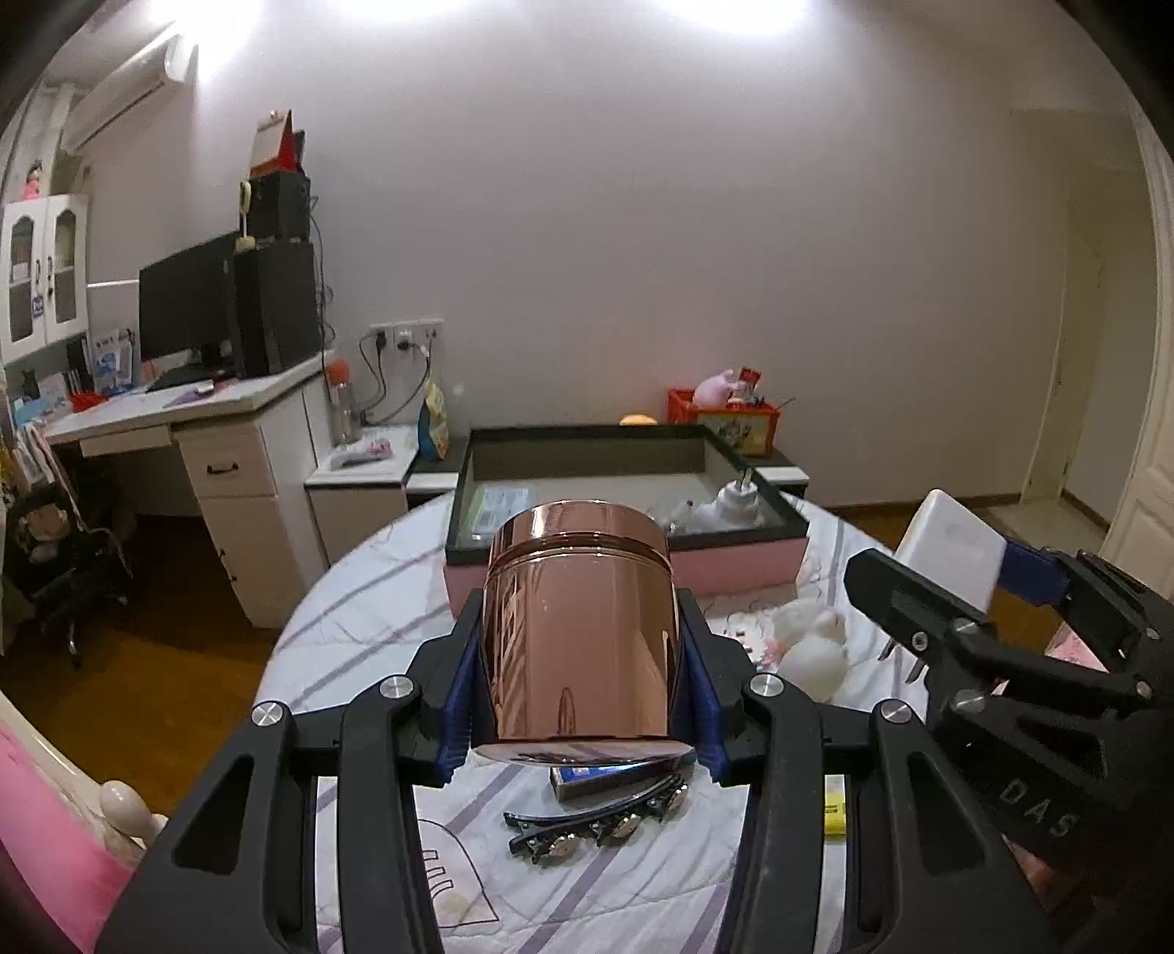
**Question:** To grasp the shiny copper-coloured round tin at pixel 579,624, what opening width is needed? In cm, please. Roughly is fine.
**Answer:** about 4 cm

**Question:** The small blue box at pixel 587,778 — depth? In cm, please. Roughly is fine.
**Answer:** about 18 cm

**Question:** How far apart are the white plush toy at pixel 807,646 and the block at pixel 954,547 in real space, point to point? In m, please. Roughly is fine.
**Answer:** about 0.15 m

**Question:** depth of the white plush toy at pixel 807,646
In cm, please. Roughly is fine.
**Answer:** about 23 cm

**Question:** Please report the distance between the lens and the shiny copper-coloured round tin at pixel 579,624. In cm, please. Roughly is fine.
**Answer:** about 8 cm

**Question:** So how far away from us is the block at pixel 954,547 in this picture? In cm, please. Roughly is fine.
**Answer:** about 11 cm

